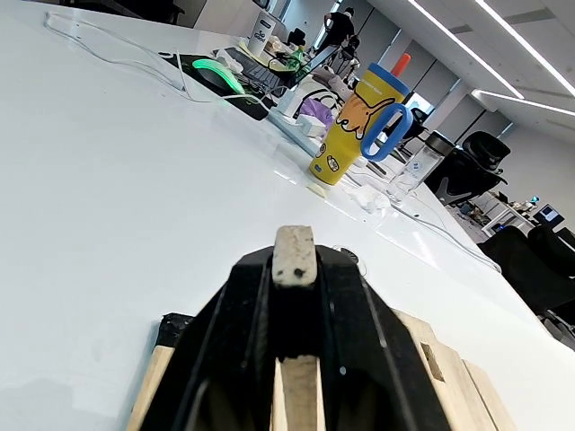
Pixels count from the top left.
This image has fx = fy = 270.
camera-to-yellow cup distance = 45.4 cm
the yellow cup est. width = 11.4 cm
